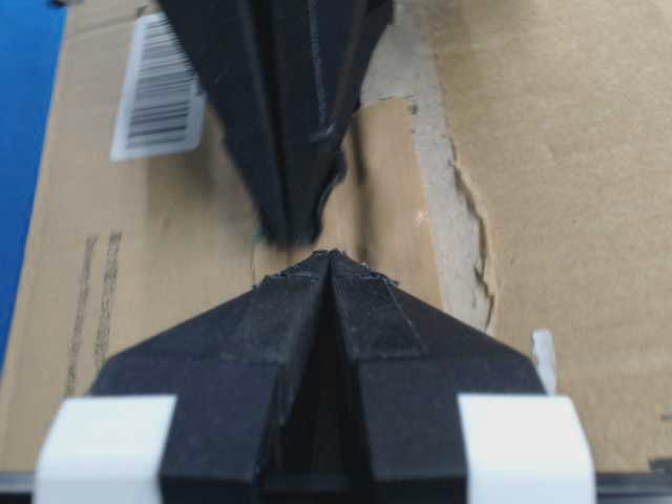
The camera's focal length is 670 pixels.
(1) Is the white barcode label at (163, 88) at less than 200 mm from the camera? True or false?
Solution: True.
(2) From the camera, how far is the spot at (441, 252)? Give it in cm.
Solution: 13.1 cm.
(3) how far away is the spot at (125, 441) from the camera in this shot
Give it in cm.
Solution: 6.1 cm.
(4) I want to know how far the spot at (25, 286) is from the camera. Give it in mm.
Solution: 156 mm.
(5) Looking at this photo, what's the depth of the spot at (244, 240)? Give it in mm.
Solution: 143 mm.
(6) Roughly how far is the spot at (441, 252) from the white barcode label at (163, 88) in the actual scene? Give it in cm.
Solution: 8.5 cm.
